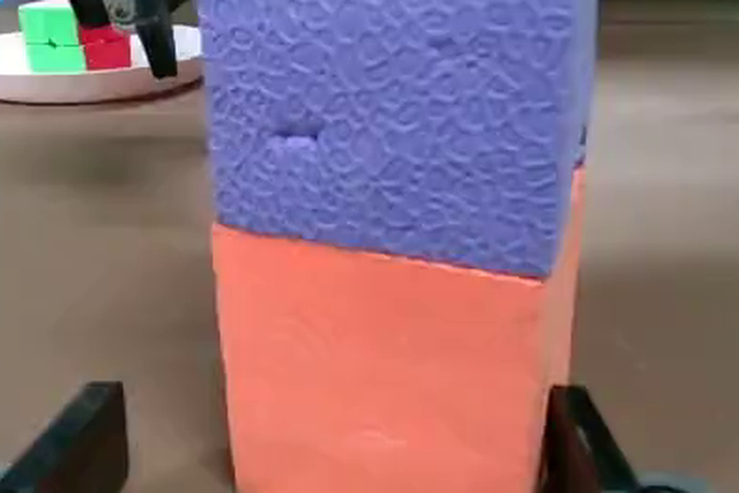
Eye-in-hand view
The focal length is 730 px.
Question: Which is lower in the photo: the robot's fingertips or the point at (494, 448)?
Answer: The point at (494, 448) is lower in the photo.

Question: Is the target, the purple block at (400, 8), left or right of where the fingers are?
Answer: To line up with the purple block at (400, 8), the gripper must shift right.

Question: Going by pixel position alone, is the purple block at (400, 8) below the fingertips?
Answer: No.

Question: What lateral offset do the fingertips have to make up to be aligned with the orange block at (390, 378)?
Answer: To line the gripper up with the orange block at (390, 378), it needs to move 1.1 cm right.

